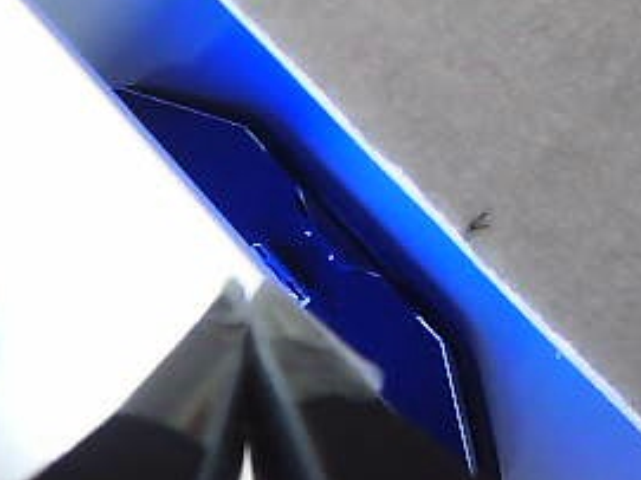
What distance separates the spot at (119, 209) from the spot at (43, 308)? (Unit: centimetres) 4.1
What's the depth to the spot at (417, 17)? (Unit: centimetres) 33.8
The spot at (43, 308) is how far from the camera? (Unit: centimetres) 35.1
